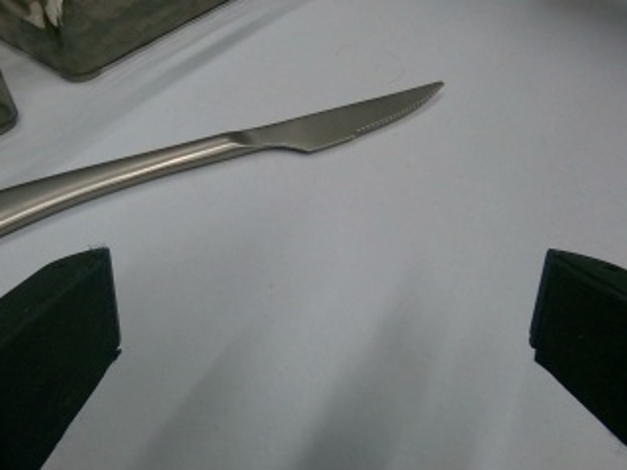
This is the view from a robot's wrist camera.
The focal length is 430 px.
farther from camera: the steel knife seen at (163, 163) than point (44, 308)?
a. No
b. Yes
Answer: b. Yes
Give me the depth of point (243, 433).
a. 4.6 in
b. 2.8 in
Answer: a. 4.6 in
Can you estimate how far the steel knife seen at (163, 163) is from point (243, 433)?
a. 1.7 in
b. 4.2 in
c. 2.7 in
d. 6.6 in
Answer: b. 4.2 in
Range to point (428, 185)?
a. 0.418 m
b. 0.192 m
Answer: b. 0.192 m
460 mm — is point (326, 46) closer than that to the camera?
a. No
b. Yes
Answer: b. Yes
